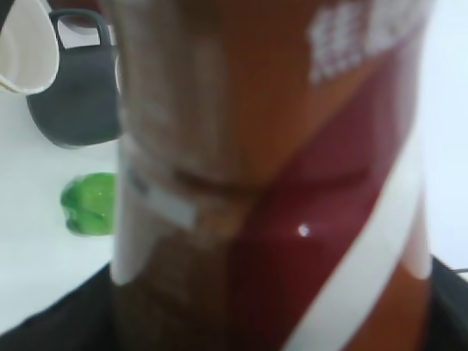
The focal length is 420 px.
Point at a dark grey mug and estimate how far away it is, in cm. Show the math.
Location: (78, 98)
Edges: (67, 9), (75, 146)
Apparent span = √((75 − 67)² + (146 − 9)²) = 137 px
Real span ≈ 12.1 cm
Distance from the camera = focal length × real span ÷ apparent span = 420 × 12.1 ÷ 137 = 37.1 cm
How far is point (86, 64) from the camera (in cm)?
34.9
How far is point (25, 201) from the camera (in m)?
0.342
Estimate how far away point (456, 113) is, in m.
0.515
